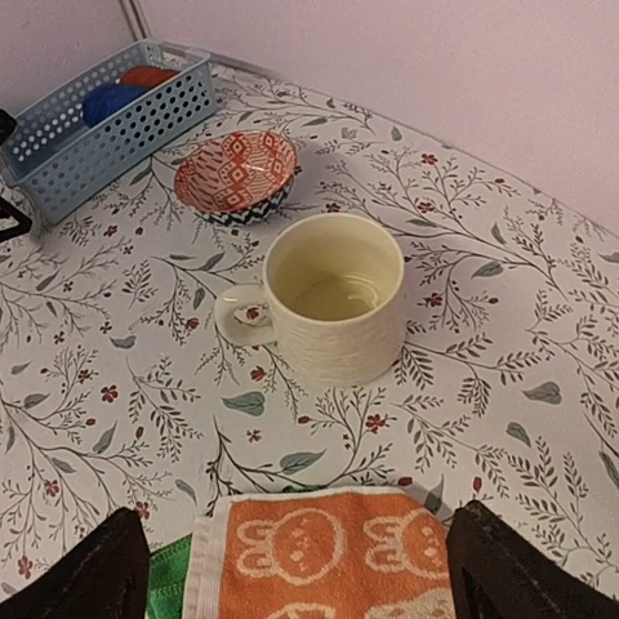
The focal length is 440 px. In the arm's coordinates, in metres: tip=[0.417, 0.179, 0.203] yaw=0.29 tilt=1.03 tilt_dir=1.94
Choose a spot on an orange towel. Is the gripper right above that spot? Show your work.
Orange towel: at (351, 553)
Spot straight below the gripper: (336, 550)
Error right in the picture ≈ 0.008 m
Error up in the picture ≈ -0.002 m
Picture right, in the arm's axes = (cos(yaw), sin(yaw)) = (cos(0.29), sin(0.29)) = (0.958, 0.286)
Picture up, in the arm's axes = (-sin(yaw), cos(yaw)) = (-0.286, 0.958)
Move = error right × picture right + error up × picture up = 0.008 × (0.958, 0.286) + (-0.002) × (-0.286, 0.958) = (0.008, 0.000) m
Target = tip + move = (0.417, 0.179) + (0.008, 0.000) = (0.425, 0.179) m
Distance to move = √(0.008² + 0.000²) = 0.008 m
Lined up (within 0.02 m)? 0.008 < 0.02, so yes
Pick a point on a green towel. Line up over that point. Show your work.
Green towel: at (170, 560)
Spot straight below the gripper: (336, 550)
Error right in the picture ≈ -0.114 m
Error up in the picture ≈ -0.007 m
Picture right, in the arm's axes = (cos(yaw), sin(yaw)) = (cos(0.29), sin(0.29)) = (0.958, 0.286)
Picture up, in the arm's axes = (-sin(yaw), cos(yaw)) = (-0.286, 0.958)
Move = error right × picture right + error up × picture up = -0.114 × (0.958, 0.286) + (-0.007) × (-0.286, 0.958) = (-0.107, -0.039) m
Target = tip + move = (0.417, 0.179) + (-0.107, -0.039) = (0.310, 0.140) m
Distance to move = √((-0.107)² + (-0.039)²) = 0.114 m
Lined up before moving (within 0.02 m)? 0.114 ≥ 0.02, so no
